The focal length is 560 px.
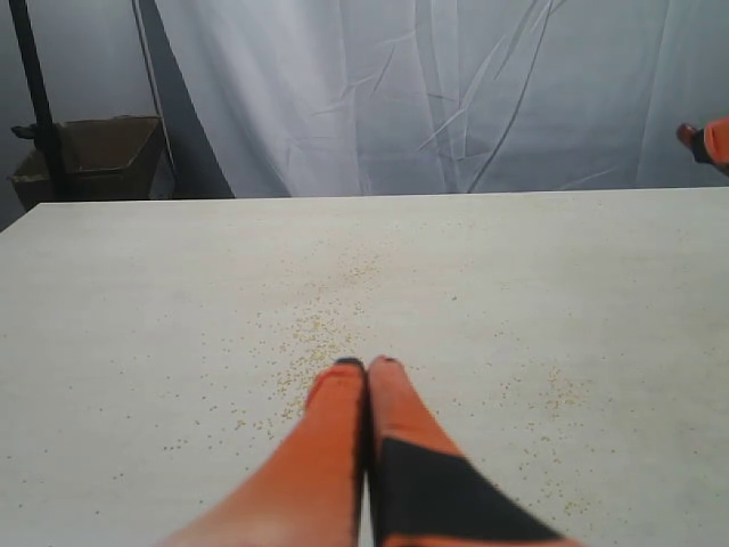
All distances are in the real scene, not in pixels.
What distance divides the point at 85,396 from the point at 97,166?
0.707 meters

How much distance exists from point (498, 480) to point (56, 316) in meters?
0.407

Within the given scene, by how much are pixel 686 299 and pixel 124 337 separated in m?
0.484

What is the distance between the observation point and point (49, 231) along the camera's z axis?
0.677m

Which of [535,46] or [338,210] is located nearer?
[338,210]

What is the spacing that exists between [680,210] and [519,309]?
11.47 inches

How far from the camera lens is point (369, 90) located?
843 millimetres

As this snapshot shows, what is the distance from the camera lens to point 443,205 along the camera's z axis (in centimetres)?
68.7

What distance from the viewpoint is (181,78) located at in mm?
924

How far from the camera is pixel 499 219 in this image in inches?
25.44

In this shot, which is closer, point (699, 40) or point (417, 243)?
point (417, 243)

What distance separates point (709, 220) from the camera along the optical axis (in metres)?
0.619

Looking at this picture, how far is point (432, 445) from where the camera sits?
0.274ft

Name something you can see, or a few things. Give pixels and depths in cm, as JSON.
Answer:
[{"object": "brown box", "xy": [108, 154], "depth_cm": 101.3}]

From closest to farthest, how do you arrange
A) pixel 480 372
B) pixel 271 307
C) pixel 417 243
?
pixel 480 372 → pixel 271 307 → pixel 417 243

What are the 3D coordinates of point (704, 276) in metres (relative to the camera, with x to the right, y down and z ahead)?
(0.315, 0.026, 0.522)

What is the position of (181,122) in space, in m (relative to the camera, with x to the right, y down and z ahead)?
(-0.321, -0.223, 1.001)

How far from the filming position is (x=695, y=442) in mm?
353
